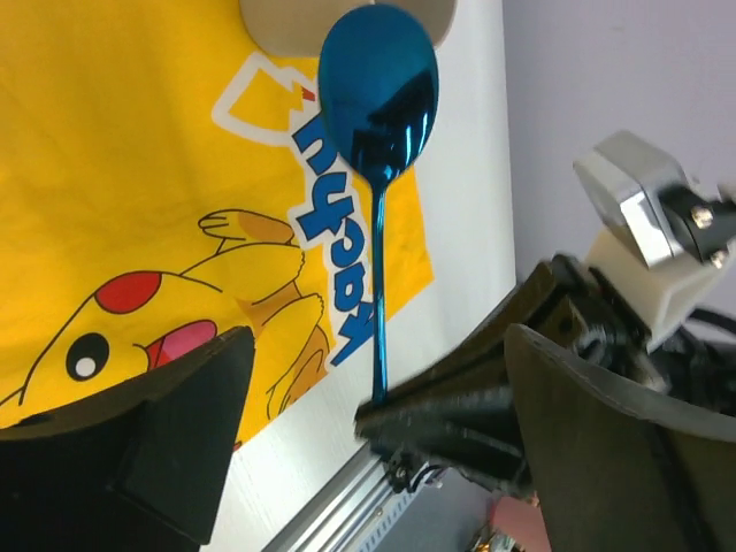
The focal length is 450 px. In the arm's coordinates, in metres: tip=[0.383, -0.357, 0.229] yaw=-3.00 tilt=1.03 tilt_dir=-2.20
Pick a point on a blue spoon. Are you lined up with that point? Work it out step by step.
Blue spoon: pixel (376, 75)
Going straight down, the gripper lands at: (137, 264)
Gap right in the image ≈ 0.015 m
Gap up in the image ≈ 0.084 m
Image right, in the arm's axes = (cos(yaw), sin(yaw)) = (cos(-3.00), sin(-3.00)) = (-0.990, -0.141)
Image up, in the arm's axes = (-sin(yaw), cos(yaw)) = (0.141, -0.990)
Move = gap right × image right + gap up × image up = 0.015 × (-0.990, -0.141) + 0.084 × (0.141, -0.990) = (-0.003, -0.085) m
New position = tip + move = (0.383, -0.357) + (-0.003, -0.085) = (0.380, -0.442) m
Length of the move = √((-0.003)² + (-0.085)²) = 0.085 m
Lined up (within 0.02 m)? 0.085 ≥ 0.02, so no
